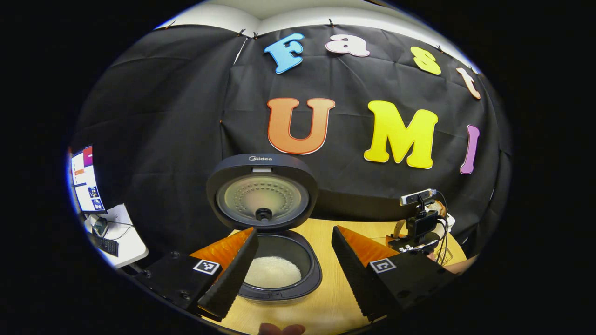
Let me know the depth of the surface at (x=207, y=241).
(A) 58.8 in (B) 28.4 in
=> (B) 28.4 in
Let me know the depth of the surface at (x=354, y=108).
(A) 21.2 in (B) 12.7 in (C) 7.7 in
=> (A) 21.2 in
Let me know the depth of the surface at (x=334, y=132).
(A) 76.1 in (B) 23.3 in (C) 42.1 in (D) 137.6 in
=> (B) 23.3 in
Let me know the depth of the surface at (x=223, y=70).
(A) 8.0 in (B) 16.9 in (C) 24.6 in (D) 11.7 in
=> (C) 24.6 in
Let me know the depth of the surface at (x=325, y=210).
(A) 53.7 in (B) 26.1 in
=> (B) 26.1 in
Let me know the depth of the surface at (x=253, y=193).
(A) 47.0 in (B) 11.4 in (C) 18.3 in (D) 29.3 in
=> (B) 11.4 in
